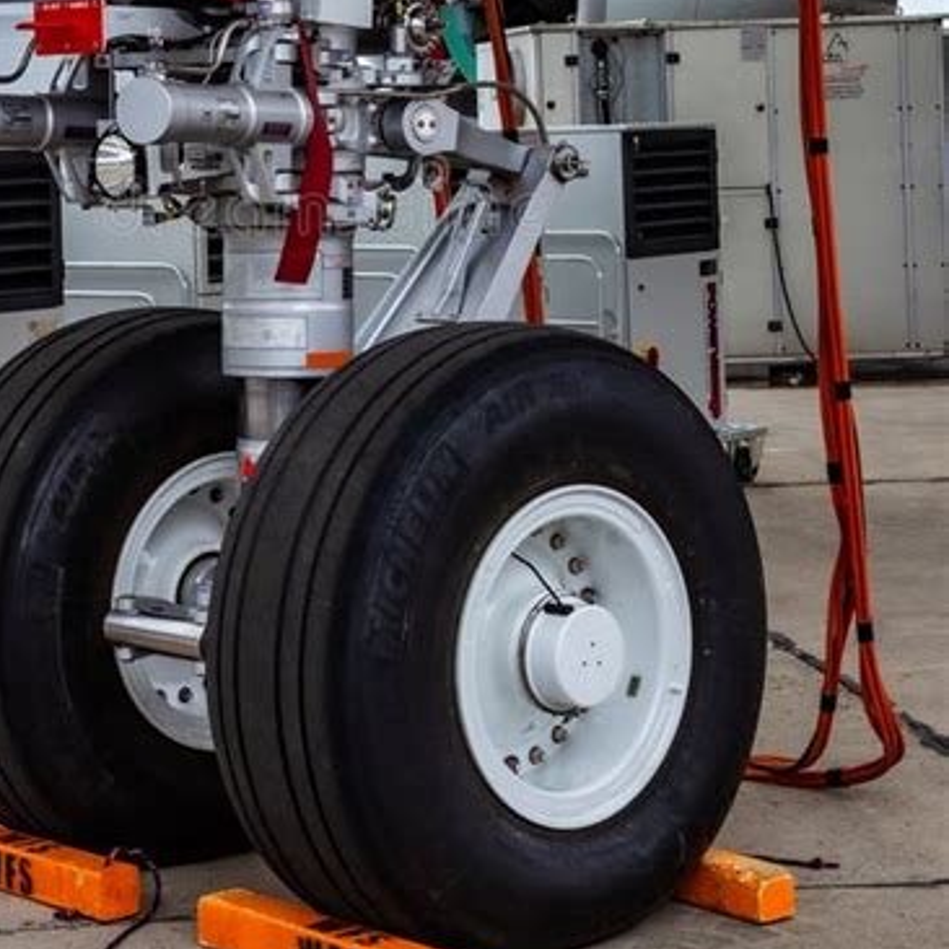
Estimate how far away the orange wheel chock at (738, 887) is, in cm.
323.2
